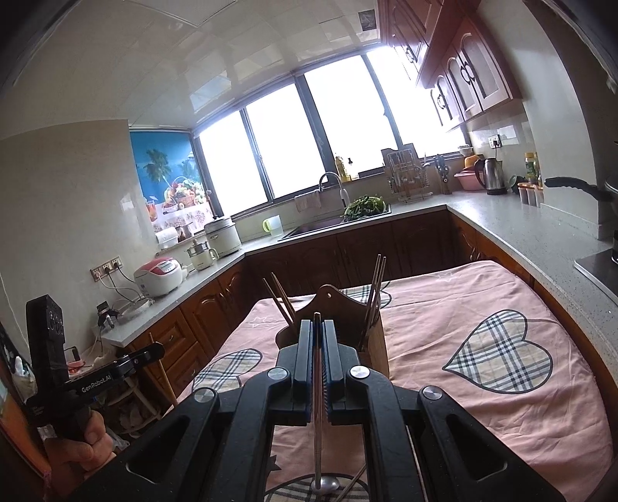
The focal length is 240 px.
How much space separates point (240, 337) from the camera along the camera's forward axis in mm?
635

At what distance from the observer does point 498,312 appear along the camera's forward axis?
0.369 m

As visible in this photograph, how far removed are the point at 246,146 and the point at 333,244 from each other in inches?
59.82

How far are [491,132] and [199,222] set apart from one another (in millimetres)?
2699

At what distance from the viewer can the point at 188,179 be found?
2125 millimetres

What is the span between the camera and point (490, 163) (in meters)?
1.031

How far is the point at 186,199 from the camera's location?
2.083 metres

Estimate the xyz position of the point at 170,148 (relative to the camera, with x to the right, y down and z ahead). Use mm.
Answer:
(-1460, -1185, 1894)

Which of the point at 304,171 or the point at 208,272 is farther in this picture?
the point at 304,171

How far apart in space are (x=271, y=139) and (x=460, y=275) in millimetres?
2148

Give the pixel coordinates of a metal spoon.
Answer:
(317, 424)

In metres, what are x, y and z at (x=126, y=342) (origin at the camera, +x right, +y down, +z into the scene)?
(-0.822, 0.340, 0.758)

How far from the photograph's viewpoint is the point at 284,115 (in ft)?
6.447

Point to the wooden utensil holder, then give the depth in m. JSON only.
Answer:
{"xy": [376, 343], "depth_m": 0.302}

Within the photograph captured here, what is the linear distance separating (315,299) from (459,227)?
1.040 meters

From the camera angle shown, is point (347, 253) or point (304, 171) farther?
point (304, 171)

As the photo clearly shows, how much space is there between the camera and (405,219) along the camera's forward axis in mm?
1310

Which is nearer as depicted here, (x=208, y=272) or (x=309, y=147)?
(x=208, y=272)

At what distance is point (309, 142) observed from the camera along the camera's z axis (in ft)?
6.623
